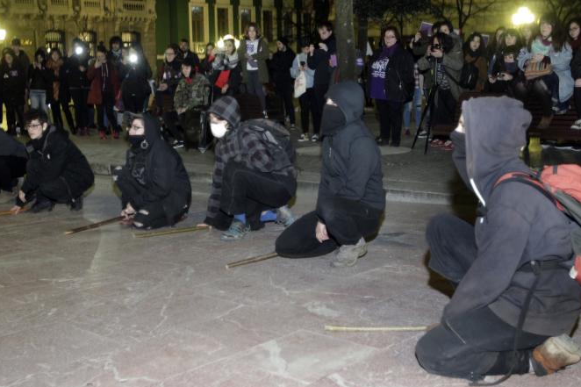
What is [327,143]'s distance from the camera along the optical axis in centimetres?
631

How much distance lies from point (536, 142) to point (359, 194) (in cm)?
745

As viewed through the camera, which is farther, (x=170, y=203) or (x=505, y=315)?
(x=170, y=203)

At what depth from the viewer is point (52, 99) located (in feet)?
56.0

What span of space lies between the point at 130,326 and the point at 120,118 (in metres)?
11.3

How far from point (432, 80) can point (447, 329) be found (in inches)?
355

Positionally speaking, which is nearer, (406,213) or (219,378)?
(219,378)

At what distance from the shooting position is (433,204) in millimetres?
8779

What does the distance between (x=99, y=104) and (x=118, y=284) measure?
10.6m

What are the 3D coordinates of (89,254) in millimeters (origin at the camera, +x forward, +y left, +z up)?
(7034, 1750, -528)

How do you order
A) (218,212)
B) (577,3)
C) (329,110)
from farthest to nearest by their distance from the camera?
(577,3) → (218,212) → (329,110)

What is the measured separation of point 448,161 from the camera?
10.8 meters

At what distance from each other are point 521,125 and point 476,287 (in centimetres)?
80

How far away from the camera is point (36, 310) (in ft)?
17.8

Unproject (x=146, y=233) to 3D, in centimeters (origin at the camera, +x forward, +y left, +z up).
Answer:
(769, 137, -38)

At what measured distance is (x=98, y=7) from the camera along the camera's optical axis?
43.4m

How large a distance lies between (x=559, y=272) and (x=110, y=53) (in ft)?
44.6

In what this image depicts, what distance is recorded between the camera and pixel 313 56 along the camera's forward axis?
1411 centimetres

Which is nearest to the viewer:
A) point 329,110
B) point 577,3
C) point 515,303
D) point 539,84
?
point 515,303

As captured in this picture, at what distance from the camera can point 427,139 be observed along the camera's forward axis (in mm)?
11471

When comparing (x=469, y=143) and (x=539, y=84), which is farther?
(x=539, y=84)

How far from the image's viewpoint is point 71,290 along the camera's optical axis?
19.3 feet

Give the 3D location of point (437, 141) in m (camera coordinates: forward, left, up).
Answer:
(12.46, -2.26, 0.79)
